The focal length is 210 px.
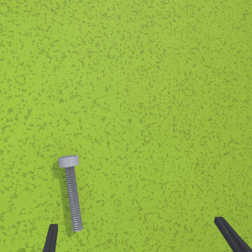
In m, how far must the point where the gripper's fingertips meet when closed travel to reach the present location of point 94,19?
0.162

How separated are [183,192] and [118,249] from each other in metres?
0.079

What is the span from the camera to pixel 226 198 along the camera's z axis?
0.228 meters

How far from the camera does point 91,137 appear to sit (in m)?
0.169

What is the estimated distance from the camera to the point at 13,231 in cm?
13.7

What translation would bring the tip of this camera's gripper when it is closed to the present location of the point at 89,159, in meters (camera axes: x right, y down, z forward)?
(-0.035, -0.028, 0.046)

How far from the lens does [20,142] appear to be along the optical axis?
0.472 feet

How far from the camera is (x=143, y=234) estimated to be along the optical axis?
0.184m

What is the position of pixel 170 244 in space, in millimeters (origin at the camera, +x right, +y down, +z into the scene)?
(39, 106, 195)

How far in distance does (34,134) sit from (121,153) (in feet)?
0.247

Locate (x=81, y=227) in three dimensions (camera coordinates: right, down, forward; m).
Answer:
(-0.034, 0.076, 0.150)

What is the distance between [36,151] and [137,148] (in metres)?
0.087

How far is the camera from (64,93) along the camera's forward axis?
16.2cm

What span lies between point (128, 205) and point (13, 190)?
0.312 ft

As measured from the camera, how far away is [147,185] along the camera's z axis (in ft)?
0.622

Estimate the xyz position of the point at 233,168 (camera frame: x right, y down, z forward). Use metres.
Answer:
(0.109, 0.044, 0.236)

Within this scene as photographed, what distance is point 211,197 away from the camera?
0.220m

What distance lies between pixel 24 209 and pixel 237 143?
8.57 inches

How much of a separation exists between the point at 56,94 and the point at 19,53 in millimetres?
42

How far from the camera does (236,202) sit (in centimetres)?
23.4
